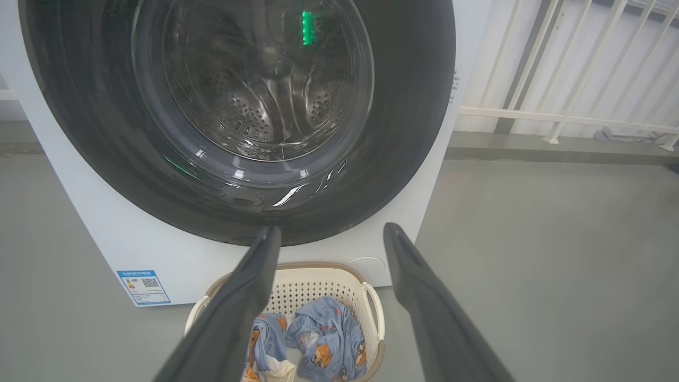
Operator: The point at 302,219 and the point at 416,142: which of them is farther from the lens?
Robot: the point at 302,219
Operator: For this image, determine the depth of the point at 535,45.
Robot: approx. 1015 millimeters
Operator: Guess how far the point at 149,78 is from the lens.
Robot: approx. 308 millimeters
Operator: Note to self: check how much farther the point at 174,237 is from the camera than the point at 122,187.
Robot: approx. 92 millimeters
